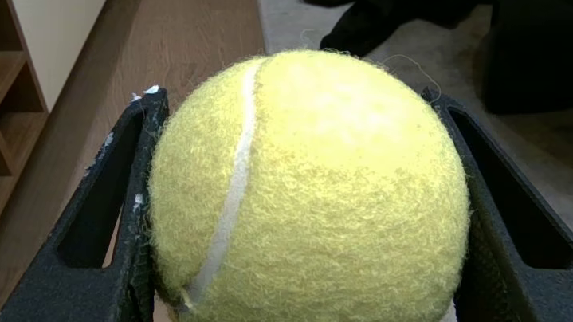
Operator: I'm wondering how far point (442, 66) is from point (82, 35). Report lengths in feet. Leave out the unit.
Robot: 2.9
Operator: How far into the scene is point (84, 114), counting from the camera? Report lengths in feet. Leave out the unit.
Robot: 3.8
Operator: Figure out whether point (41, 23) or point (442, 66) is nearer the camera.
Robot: point (41, 23)
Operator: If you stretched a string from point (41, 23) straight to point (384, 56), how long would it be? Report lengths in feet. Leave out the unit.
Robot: 2.7
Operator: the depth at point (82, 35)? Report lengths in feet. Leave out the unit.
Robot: 3.8
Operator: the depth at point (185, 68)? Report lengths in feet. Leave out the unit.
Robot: 4.3
